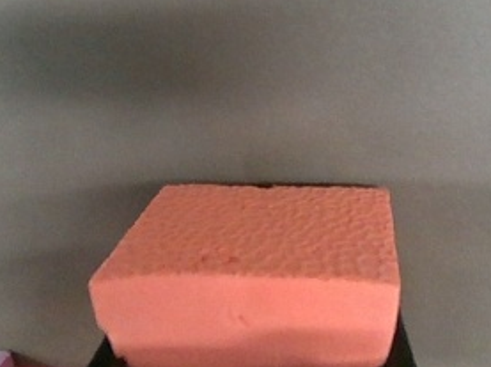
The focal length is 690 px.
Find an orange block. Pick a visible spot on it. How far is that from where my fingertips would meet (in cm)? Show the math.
Where the fingertips would meet: pixel (260, 332), depth ≈ 16.4 cm
Orange block: pixel (249, 300), depth ≈ 12.4 cm
Forward = object depth − fingertip depth = 12.4 − 16.4 = -4.0 cm
Right of the fingertips ≈ 0.1 cm
Down from the fingertips ≈ -2.0 cm
Total distance = √(forward² + right² + down²) = √((-4.0)² + 0.1² + (-2.0)²) = 4.5 cm
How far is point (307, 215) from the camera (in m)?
0.158
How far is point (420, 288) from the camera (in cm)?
19.1
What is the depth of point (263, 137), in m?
0.186
